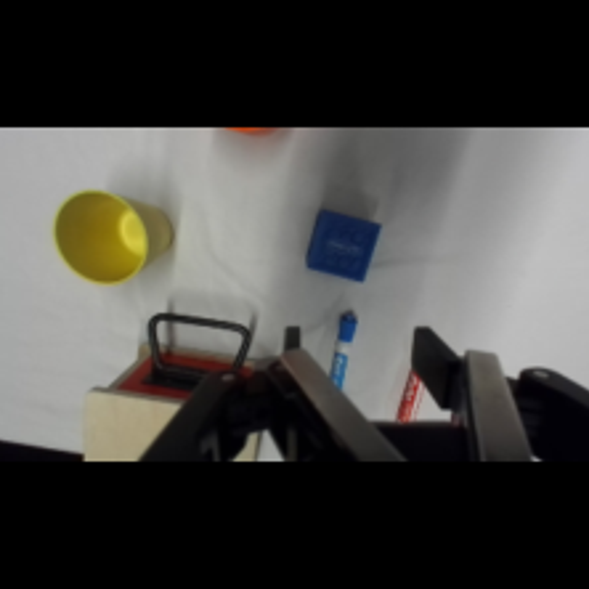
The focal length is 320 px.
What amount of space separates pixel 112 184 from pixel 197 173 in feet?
0.293

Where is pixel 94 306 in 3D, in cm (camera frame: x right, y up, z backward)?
(-22.7, -1.4, -36.5)

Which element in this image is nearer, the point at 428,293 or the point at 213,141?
the point at 213,141

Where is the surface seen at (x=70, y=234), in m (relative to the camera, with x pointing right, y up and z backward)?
(-0.195, 0.052, -0.280)

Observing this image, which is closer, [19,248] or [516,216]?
[516,216]

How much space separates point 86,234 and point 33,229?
4.00 inches

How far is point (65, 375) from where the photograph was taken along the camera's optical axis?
0.389 metres

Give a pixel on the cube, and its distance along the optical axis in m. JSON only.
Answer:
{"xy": [343, 245], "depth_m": 0.284}

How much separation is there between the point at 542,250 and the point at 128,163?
1.415 feet

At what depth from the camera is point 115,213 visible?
323 mm

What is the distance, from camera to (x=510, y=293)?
1.123 ft

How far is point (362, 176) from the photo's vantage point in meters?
0.319

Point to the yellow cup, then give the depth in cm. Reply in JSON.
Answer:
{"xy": [107, 237], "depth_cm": 32.2}

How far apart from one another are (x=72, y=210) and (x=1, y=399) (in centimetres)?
29.8

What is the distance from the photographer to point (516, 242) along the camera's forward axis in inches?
12.98

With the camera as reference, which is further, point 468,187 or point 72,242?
point 468,187

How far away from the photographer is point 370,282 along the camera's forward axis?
34.5 cm

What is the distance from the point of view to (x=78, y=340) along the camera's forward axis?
377 millimetres

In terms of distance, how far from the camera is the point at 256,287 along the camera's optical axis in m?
0.351
